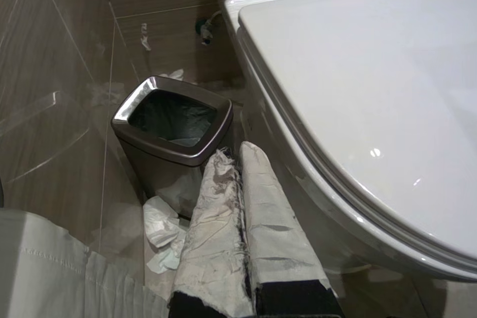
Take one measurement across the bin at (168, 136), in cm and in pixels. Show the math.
Physical span ~ 25.2 cm
Opposite edges: (141, 184), (197, 86)
Span in pixels = sqrt((197 - 141)**2 + (184 - 86)**2) = 113 px
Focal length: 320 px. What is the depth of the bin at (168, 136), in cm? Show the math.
Depth = focal length * physical span / span in pixels = 320 * 25.2 / 113 = 71.4 cm
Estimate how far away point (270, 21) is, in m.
0.51
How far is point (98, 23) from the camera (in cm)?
69.5
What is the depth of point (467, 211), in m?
0.33
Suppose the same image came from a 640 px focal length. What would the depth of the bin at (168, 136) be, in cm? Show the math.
Depth = focal length * physical span / span in pixels = 640 * 25.2 / 113 = 142.7 cm
